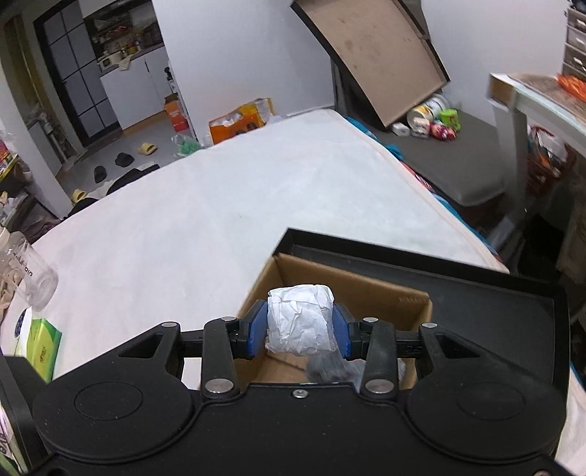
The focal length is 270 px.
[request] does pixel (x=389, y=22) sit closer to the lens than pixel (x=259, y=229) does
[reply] No.
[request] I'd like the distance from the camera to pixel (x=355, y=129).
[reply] 0.582 meters.
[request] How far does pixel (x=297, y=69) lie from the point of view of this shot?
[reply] 1.355 meters.
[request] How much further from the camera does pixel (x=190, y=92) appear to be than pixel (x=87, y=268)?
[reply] 0.810 meters.
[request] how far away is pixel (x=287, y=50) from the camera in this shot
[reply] 1.259 meters.
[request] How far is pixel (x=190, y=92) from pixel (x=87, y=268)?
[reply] 1.206 meters.
